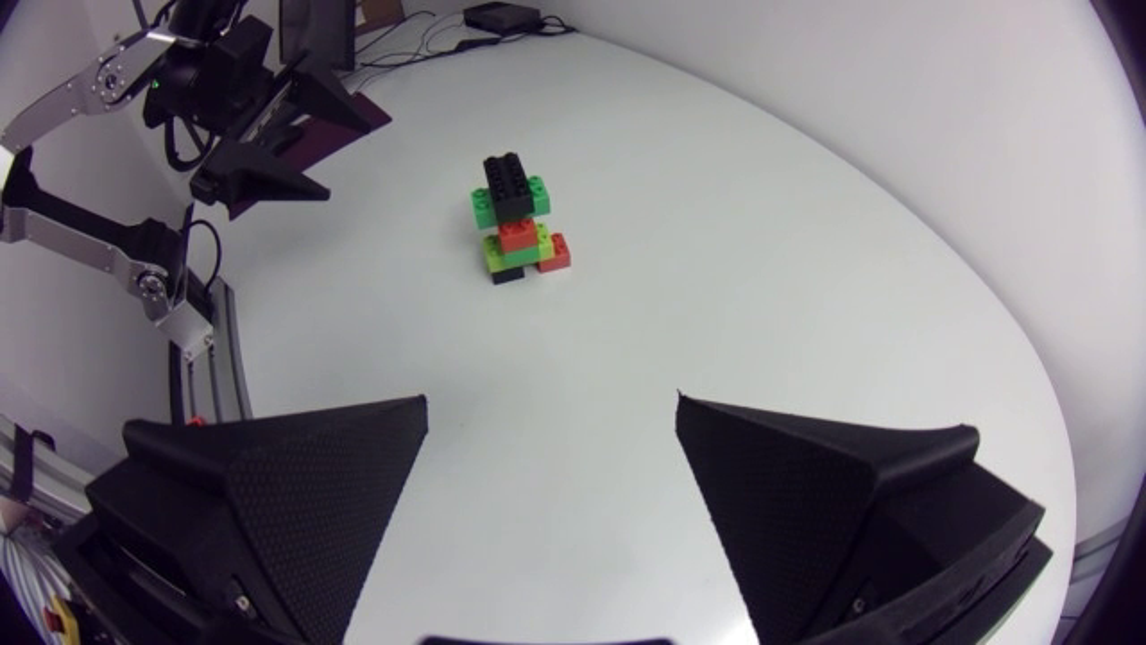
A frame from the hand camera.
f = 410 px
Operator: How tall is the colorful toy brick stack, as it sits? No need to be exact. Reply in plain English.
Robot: It's 117mm tall.
